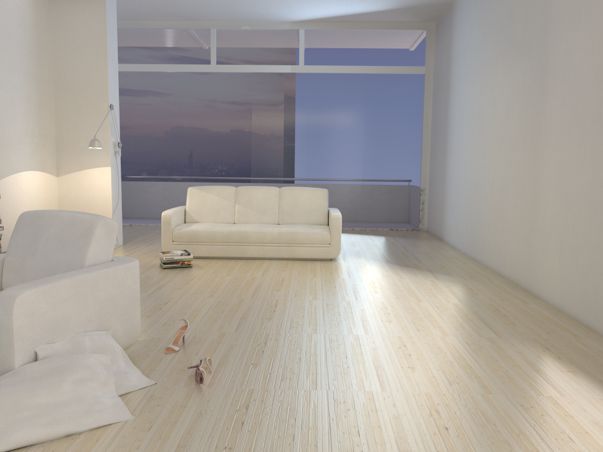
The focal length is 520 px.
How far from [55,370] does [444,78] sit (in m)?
7.35

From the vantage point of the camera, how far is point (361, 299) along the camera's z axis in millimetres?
4477

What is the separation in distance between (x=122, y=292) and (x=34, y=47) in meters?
4.66

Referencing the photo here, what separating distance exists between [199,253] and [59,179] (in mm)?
2197

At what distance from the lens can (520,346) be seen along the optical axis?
132 inches

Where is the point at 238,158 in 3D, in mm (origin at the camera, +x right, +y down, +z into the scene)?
(-1839, -1995, 15316)

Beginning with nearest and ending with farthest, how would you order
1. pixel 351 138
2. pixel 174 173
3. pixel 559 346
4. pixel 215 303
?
pixel 559 346, pixel 215 303, pixel 351 138, pixel 174 173

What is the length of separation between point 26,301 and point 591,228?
3.63 m

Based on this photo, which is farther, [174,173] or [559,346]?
[174,173]

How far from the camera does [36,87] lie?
6260 millimetres

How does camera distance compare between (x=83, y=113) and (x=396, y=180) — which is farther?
(x=396, y=180)

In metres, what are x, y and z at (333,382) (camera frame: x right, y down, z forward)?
(0.17, 0.83, 2.76)

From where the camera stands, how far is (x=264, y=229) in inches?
247

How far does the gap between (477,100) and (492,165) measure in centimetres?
104

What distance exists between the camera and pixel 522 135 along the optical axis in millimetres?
5051

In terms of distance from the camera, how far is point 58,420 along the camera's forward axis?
2.18 m

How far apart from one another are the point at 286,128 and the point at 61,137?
3.81 meters

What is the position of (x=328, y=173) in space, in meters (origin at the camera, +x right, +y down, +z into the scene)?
(0.49, -0.94, 9.29)

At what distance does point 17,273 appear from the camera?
300 centimetres

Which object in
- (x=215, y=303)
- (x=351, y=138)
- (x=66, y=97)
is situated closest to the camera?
(x=215, y=303)

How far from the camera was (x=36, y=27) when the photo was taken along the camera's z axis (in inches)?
246

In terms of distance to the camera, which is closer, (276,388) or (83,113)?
(276,388)

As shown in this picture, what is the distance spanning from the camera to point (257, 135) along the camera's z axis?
30.3 ft
